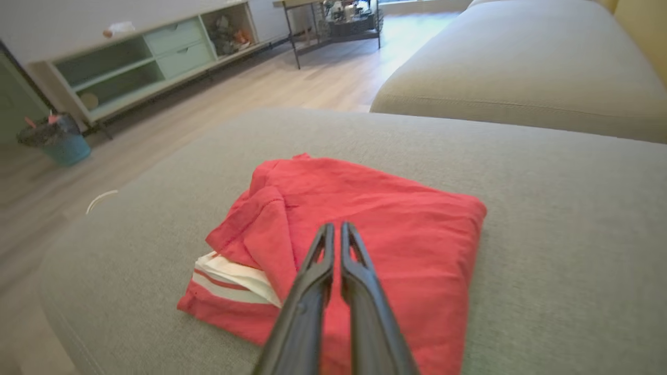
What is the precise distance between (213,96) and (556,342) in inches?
89.94

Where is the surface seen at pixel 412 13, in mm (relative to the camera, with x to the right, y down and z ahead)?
(954, -2373, 3055)

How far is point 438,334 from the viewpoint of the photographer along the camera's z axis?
0.455ft

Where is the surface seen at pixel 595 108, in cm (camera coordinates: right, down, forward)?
(43.8, -16.9, 40.9)

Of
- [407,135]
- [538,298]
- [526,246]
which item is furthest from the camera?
[407,135]

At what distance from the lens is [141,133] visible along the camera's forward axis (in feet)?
5.50

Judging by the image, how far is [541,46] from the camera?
58.0 centimetres

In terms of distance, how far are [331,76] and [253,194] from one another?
1817 mm

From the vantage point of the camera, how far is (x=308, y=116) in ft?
1.51

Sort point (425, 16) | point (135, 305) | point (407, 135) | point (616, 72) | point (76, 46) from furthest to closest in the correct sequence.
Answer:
point (425, 16) → point (76, 46) → point (616, 72) → point (407, 135) → point (135, 305)

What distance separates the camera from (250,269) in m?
0.20

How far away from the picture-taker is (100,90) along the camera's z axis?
171.8cm

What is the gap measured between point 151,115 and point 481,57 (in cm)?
218.3

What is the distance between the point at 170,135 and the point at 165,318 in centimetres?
168.7

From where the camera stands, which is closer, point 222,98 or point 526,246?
point 526,246

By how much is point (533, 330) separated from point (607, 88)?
523 mm

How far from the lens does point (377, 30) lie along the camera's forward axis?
2161mm

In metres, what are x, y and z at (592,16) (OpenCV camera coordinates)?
(0.802, -0.594, 0.734)

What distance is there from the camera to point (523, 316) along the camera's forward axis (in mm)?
161

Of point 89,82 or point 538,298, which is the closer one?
point 538,298

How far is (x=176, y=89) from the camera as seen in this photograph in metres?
2.19

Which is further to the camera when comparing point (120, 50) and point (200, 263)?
point (120, 50)

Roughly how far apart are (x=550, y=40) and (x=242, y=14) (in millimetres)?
2424
